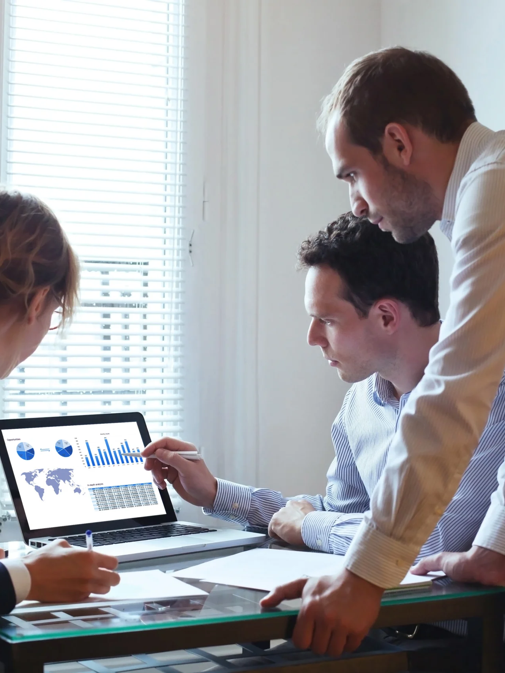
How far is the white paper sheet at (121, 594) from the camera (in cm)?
128.8
